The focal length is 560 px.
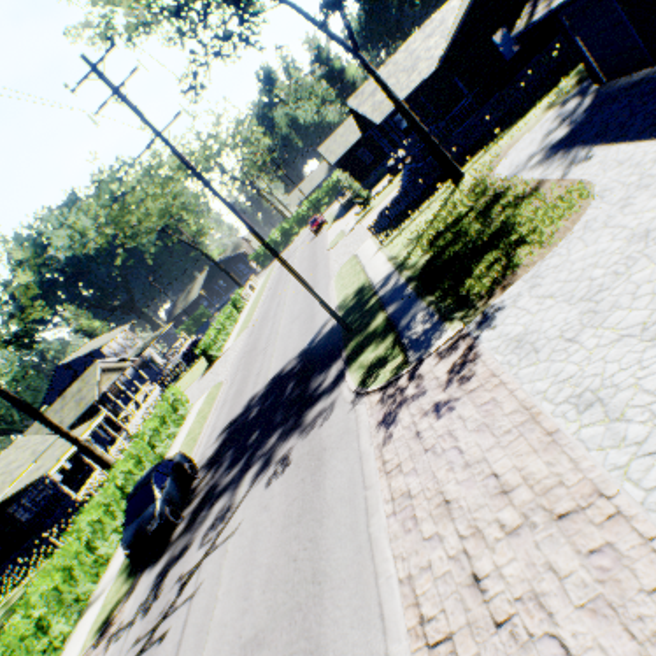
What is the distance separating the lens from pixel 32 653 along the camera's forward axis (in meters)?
16.5

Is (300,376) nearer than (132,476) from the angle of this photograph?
Yes

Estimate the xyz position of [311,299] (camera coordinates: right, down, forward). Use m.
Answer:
(-0.91, -1.61, 34.11)

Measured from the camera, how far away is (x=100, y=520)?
23361 mm

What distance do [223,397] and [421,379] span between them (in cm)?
2031

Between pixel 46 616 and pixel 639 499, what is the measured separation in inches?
741

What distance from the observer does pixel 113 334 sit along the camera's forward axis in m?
77.4

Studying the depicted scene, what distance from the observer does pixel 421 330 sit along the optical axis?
49.6ft

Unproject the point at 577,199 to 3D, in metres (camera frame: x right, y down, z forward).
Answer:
(6.37, -3.23, 14.09)

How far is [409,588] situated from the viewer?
762 cm

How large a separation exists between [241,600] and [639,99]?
17.3m

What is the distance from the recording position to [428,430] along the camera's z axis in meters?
10.6

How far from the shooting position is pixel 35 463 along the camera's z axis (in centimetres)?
4308

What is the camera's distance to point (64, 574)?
19611 mm

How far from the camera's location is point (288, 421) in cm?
1836

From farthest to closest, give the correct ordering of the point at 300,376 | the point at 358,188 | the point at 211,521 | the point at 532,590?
the point at 358,188, the point at 300,376, the point at 211,521, the point at 532,590

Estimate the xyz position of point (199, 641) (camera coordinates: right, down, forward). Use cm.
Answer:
(-262, 645, 1130)

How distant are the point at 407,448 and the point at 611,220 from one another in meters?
6.56

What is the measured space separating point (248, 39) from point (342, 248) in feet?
53.6

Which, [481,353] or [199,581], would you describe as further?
[199,581]

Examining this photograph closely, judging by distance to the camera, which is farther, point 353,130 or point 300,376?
point 353,130

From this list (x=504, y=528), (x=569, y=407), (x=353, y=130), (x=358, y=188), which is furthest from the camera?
(x=353, y=130)

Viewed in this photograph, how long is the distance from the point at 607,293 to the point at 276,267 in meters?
69.6
